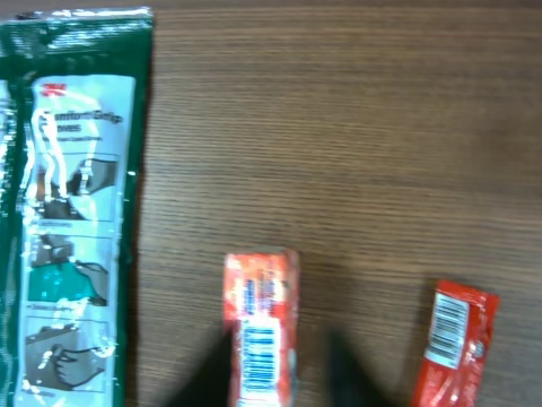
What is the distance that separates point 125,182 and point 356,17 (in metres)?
0.16

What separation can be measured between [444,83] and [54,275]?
24.3 cm

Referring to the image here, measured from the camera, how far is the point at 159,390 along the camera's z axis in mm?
211

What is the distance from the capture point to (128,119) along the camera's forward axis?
21.5cm

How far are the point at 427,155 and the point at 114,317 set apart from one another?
19.4cm

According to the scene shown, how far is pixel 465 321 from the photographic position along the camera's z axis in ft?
0.58

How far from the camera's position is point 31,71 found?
227mm

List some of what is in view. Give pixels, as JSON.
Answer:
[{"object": "small red pack", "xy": [260, 328]}]

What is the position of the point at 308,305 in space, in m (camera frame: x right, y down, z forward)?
(0.021, 0.056, 0.200)

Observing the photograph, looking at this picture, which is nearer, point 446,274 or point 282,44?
point 446,274

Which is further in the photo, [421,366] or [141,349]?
[141,349]

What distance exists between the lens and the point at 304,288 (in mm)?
201

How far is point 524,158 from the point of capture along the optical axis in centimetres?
18.6

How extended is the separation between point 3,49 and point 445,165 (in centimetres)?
27.9

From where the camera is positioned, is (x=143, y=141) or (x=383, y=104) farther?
(x=143, y=141)

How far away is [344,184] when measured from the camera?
200mm

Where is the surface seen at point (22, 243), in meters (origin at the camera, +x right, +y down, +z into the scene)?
(-0.145, 0.023, 0.216)

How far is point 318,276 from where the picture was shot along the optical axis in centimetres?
20.0
